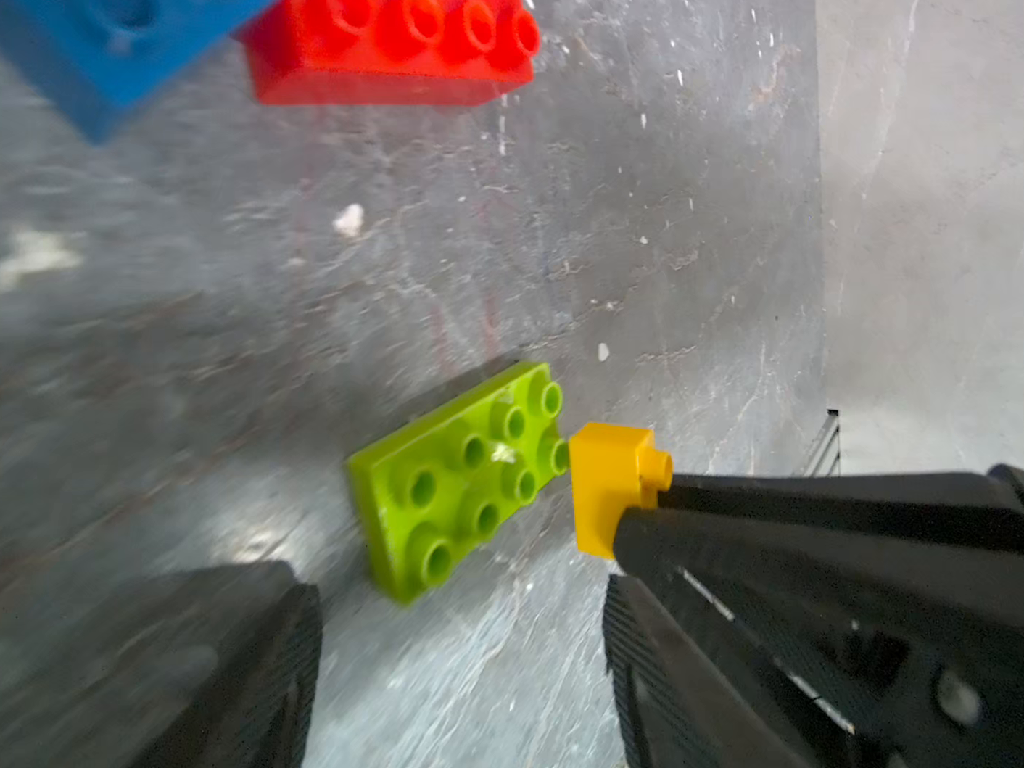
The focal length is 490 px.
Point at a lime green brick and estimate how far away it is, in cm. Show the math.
Position in the image: (439, 482)
Opposite edges: (429, 413), (494, 532)
Span in pixels = sqrt((494 - 429)^2 + (532 - 413)^2) = 136 px
True span ≈ 3.2 cm
Distance from the camera = focal length * true span / span in pixels = 490 * 3.2 / 136 = 11.5 cm
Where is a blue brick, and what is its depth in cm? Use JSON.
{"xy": [101, 5], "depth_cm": 5.8}
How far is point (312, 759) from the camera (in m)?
0.097
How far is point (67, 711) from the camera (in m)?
0.071
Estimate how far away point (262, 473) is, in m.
0.091
